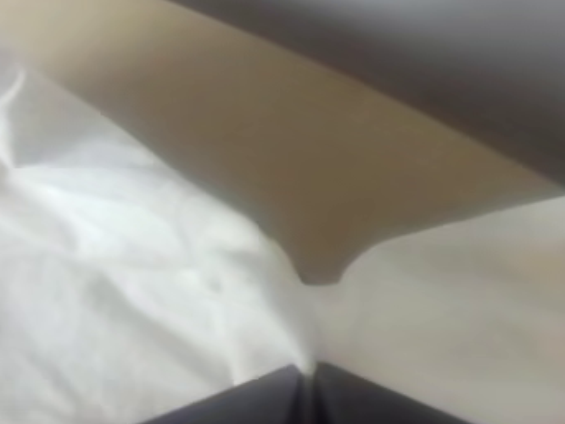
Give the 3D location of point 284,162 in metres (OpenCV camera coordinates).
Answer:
(0.001, -0.035, 0.398)

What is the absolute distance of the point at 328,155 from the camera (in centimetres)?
40.0

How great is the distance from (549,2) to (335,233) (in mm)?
310

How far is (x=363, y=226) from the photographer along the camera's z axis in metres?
0.370

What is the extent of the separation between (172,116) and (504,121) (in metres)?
0.375

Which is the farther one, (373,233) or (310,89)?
(310,89)

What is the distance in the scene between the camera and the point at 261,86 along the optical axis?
1.433 ft

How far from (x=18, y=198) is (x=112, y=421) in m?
0.184

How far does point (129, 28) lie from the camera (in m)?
0.485

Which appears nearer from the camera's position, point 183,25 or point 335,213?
point 335,213

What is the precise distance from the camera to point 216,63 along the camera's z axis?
1.486ft

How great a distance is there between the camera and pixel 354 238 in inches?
14.40

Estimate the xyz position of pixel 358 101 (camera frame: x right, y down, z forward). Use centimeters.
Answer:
(5.7, -8.4, 42.5)

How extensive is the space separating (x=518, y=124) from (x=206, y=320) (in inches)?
16.80

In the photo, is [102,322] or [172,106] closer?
[102,322]

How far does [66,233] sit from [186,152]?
0.343 feet

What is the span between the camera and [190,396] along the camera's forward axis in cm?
31.7

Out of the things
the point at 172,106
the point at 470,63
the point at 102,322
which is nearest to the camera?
the point at 102,322

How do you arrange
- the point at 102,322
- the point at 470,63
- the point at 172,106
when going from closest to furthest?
the point at 102,322 → the point at 172,106 → the point at 470,63

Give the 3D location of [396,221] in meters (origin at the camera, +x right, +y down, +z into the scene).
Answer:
(0.075, 0.006, 0.370)

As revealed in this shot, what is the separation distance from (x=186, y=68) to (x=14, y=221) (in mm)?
184

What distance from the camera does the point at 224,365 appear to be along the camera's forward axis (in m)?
0.327

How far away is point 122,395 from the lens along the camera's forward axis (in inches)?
12.58
